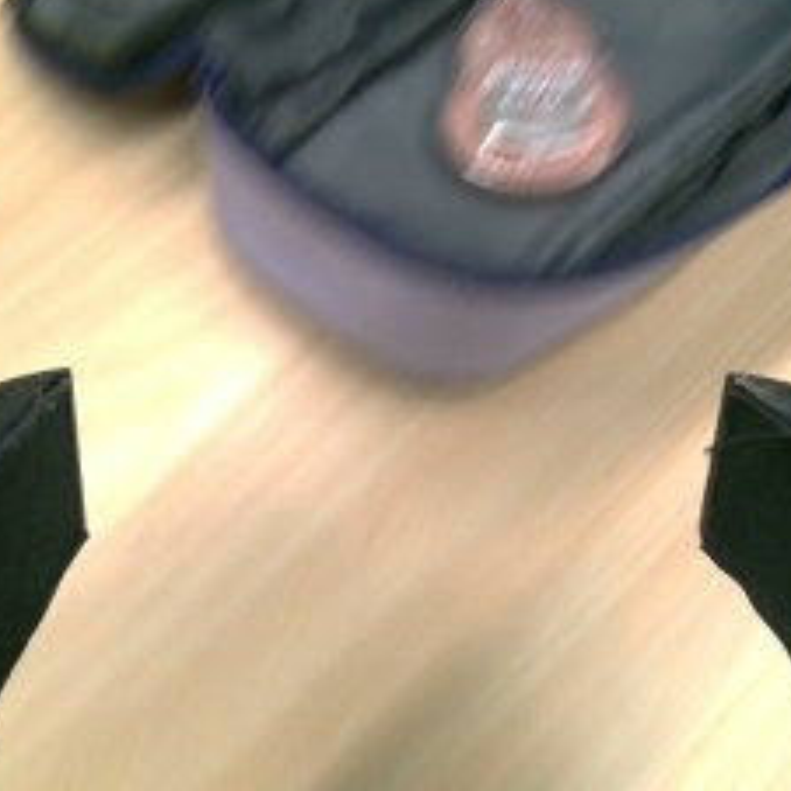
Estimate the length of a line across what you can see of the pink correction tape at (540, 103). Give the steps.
Physical size ≈ 5.0 cm
Edge pixels: (460, 59), (626, 100)
Size in the image = √((626 - 460)² + (100 - 59)²) = 171 px
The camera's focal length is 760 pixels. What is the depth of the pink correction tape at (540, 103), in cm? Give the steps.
Depth = focal length × physical size / size in the image = 760 × 5.0 / 171 = 22.2 cm
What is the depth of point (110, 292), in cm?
20.7
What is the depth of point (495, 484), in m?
0.176
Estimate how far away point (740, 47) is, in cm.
22.1
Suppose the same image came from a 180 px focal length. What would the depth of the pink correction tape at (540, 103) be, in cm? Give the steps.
Depth = focal length × physical size / size in the image = 180 × 5.0 / 171 = 5.3 cm
